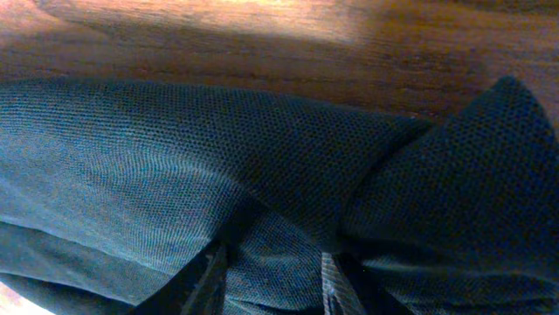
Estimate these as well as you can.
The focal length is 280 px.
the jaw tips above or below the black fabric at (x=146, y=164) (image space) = below
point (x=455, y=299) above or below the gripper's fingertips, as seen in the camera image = below
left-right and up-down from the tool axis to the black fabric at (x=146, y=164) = 0.037 metres to the left and 0.036 metres up
